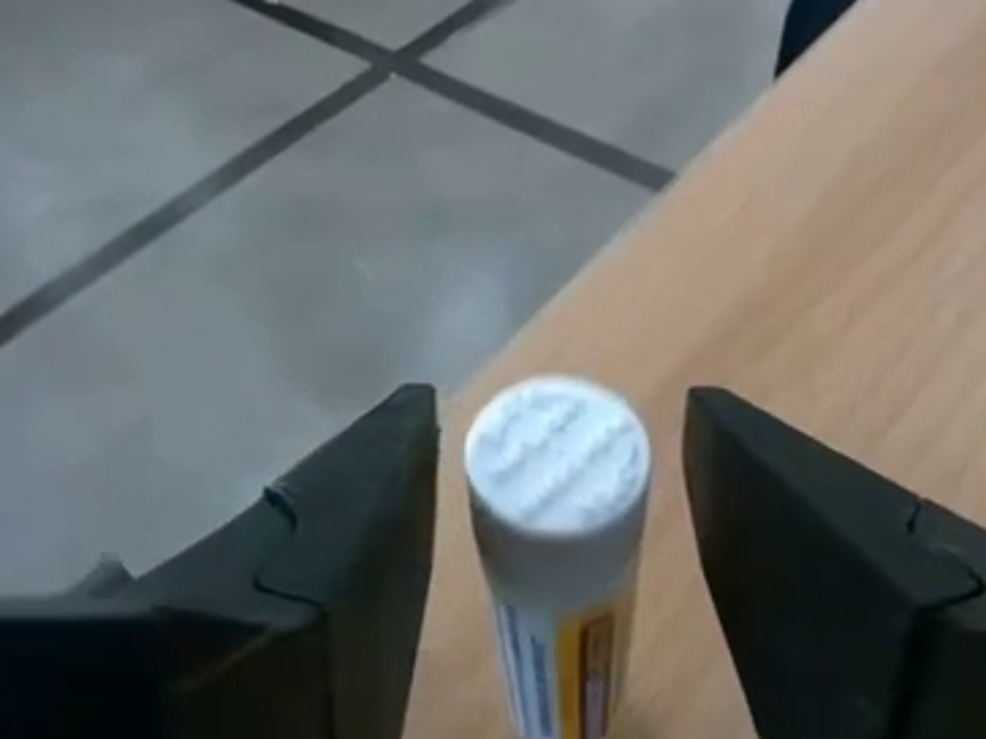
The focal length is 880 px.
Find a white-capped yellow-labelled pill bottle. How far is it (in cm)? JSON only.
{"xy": [555, 555], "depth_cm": 8.3}
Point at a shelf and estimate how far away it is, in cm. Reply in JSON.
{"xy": [984, 270], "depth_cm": 19.3}
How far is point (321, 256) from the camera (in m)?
1.652
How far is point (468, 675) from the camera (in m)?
0.141
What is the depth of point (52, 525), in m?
1.319
